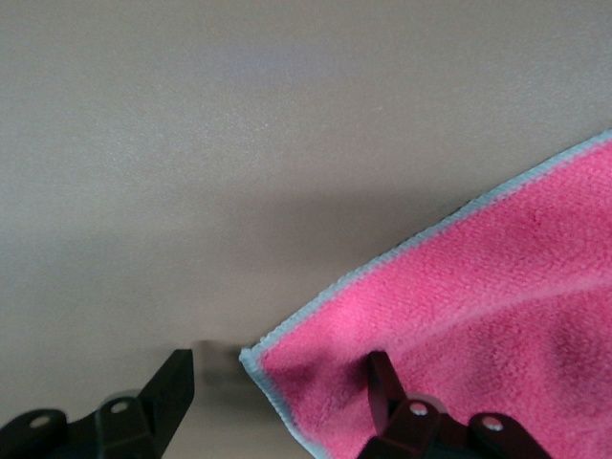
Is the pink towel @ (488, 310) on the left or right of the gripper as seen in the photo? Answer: Right
